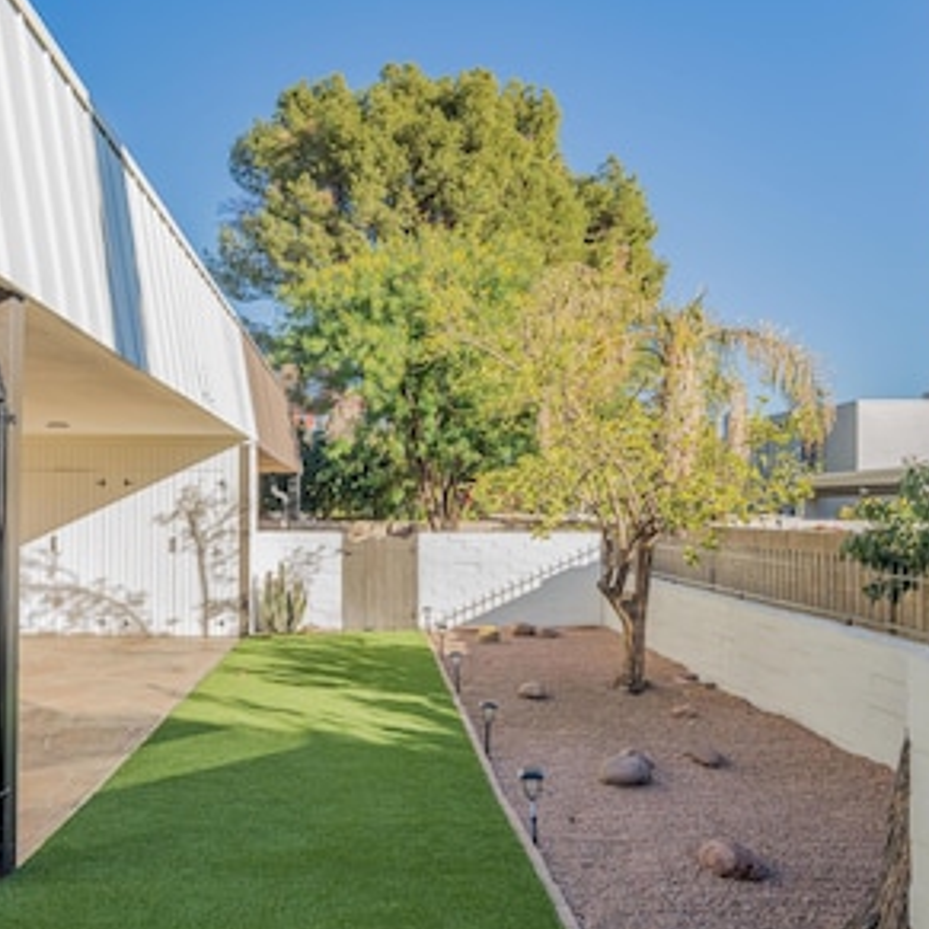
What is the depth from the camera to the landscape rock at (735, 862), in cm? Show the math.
Edges: (696, 850), (766, 873)
Physical size across the view ≈ 33.1 cm
Apparent size = √((766 − 696)² + (873 − 850)²) = 74 px
Focal length ≈ 1010 px
Depth = focal length × physical size ÷ apparent size = 1010 × 33.1 ÷ 74 = 451.8 cm
